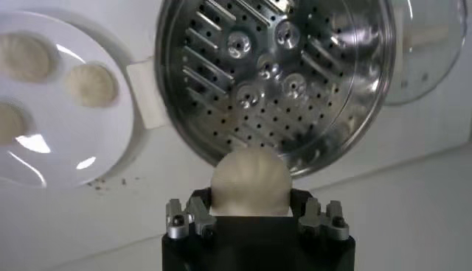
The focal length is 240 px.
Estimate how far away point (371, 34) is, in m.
0.325
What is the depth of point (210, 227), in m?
0.149
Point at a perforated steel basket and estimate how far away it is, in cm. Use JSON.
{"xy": [296, 67], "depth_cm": 36.2}
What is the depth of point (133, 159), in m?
0.511
